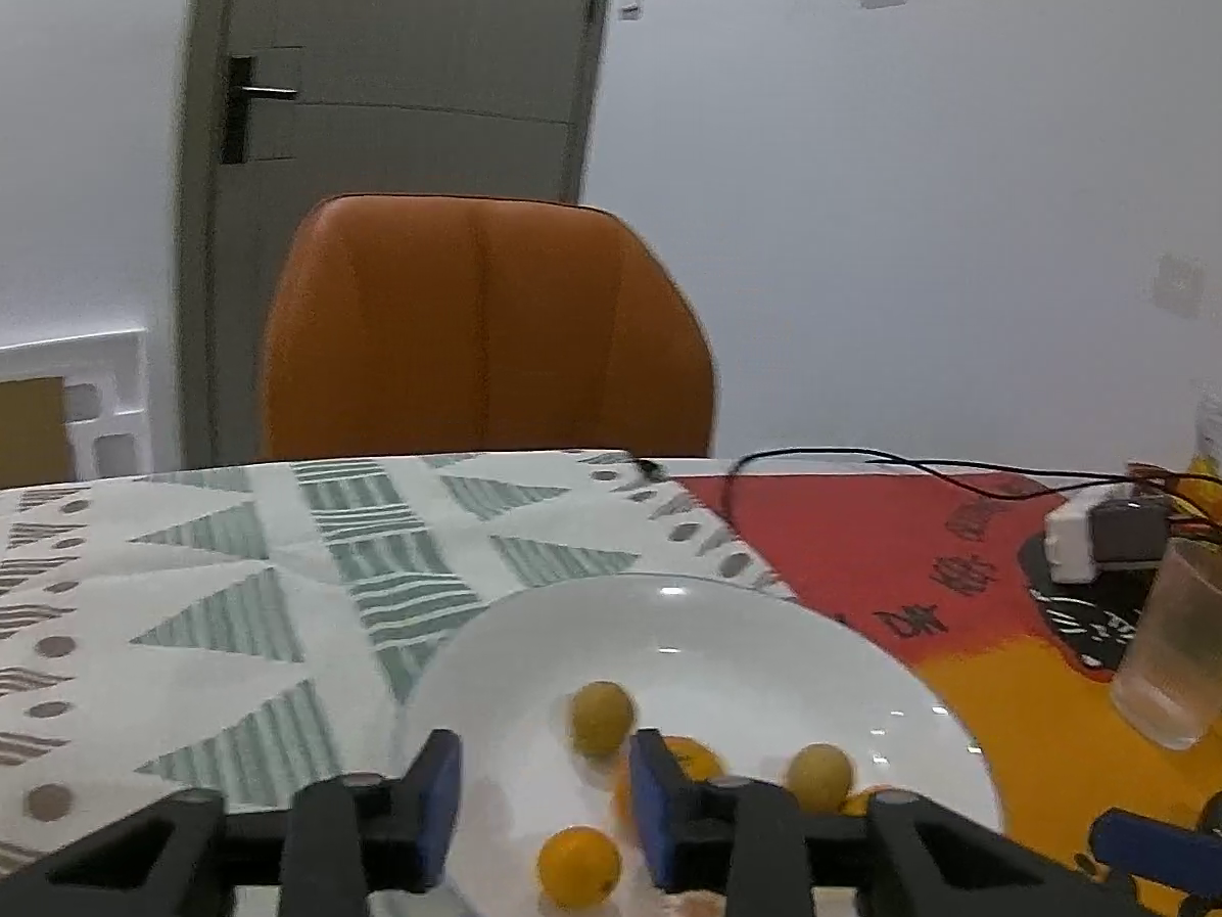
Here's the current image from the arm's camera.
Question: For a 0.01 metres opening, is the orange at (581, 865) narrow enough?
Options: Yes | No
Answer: No

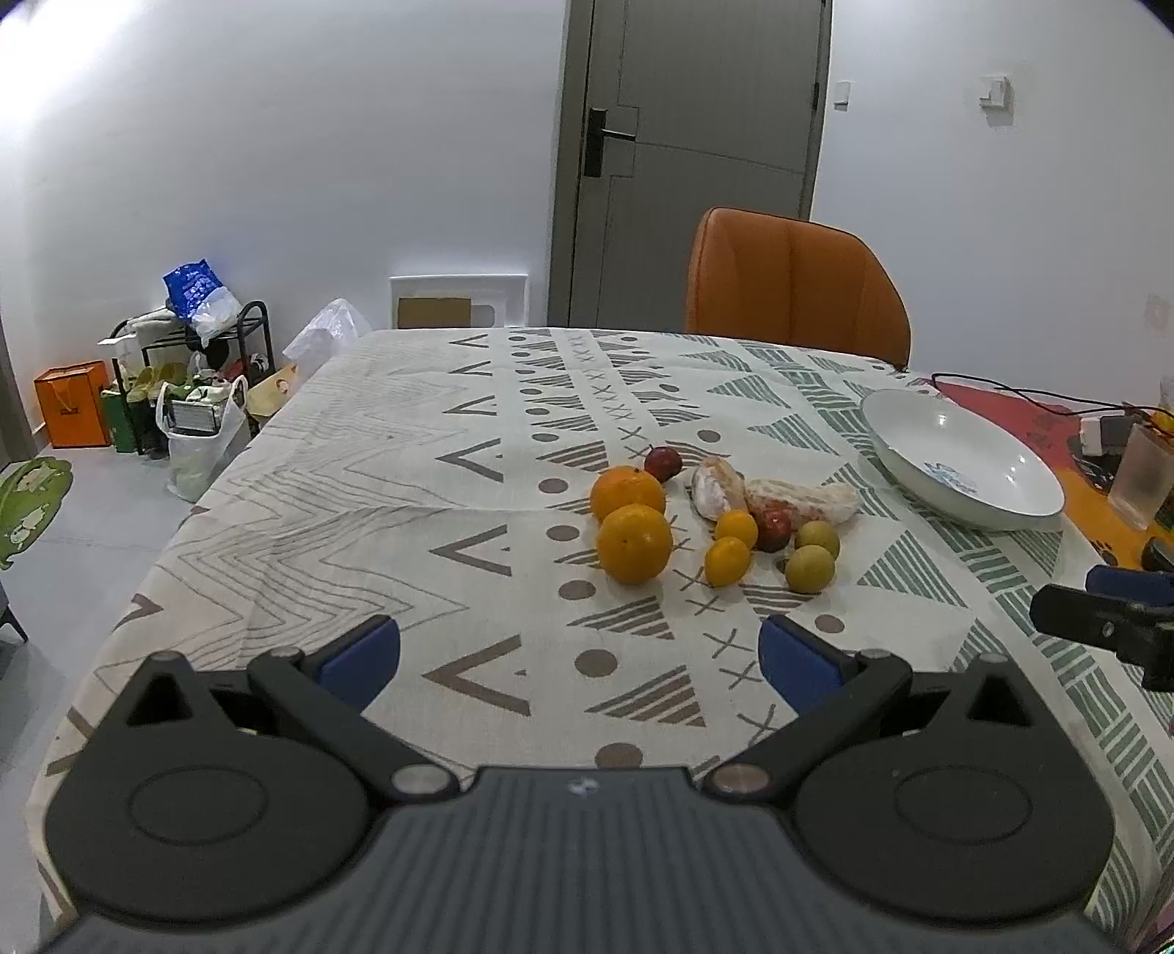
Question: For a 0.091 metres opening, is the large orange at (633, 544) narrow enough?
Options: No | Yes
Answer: Yes

